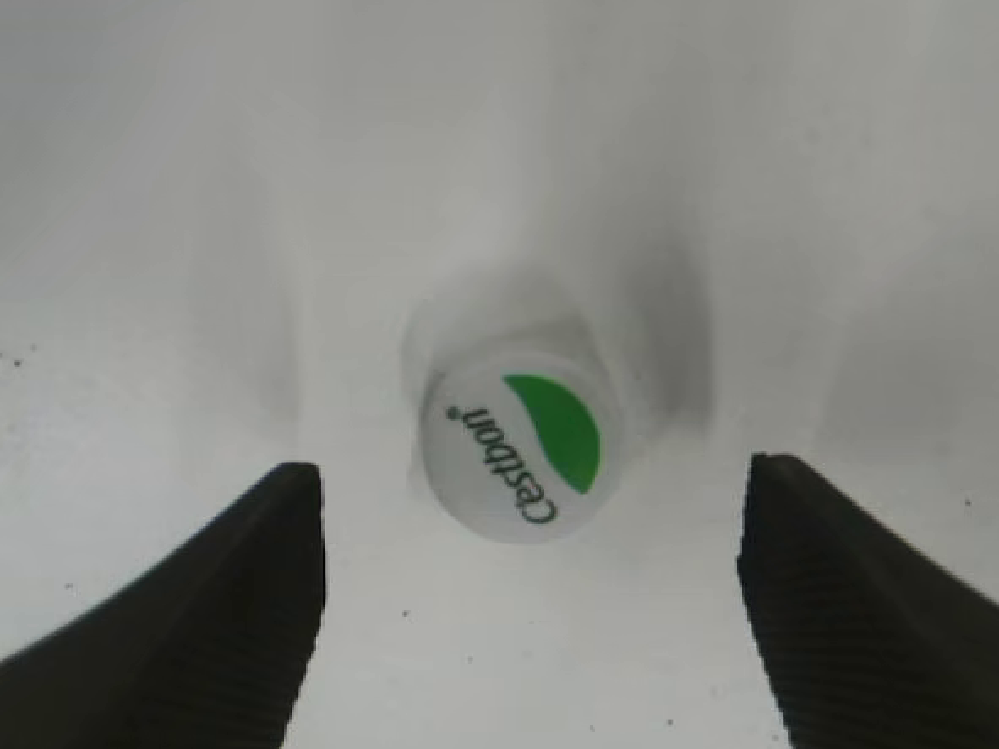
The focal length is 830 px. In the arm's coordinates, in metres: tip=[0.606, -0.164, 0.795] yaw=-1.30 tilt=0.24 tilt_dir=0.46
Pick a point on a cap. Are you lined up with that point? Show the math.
Cap: at (516, 431)
Going straight down, the gripper lands at: (536, 523)
Error right in the image ≈ -0.003 m
Error up in the image ≈ 0.014 m
Image right, in the arm's axes = (cos(yaw), sin(yaw)) = (cos(-1.30), sin(-1.30)) = (0.267, -0.964)
Image up, in the arm's axes = (-sin(yaw), cos(yaw)) = (0.964, 0.267)
Move = error right * image right + error up * image up = -0.003 * (0.267, -0.964) + 0.014 * (0.964, 0.267) = (0.013, 0.007) m
New position = tip + move = (0.606, -0.164) + (0.013, 0.007) = (0.619, -0.157) m
Distance to move = sqrt(0.013^2 + 0.007^2) = 0.015 m
Lined up (within 0.02 m)? 0.015 < 0.02, so yes
